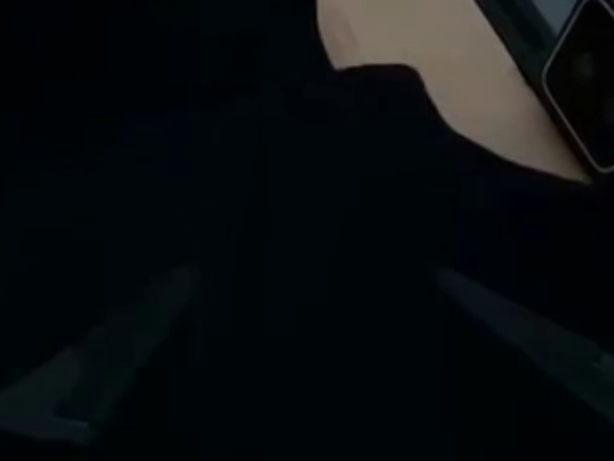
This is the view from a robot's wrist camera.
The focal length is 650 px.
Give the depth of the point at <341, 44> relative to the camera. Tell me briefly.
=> Somewhere near 252 mm.
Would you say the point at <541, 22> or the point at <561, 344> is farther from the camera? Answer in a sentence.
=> The point at <541, 22> is further away.
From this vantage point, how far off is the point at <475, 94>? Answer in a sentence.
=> That's 239 mm.
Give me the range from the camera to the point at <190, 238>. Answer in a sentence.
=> I'd say 204 mm.
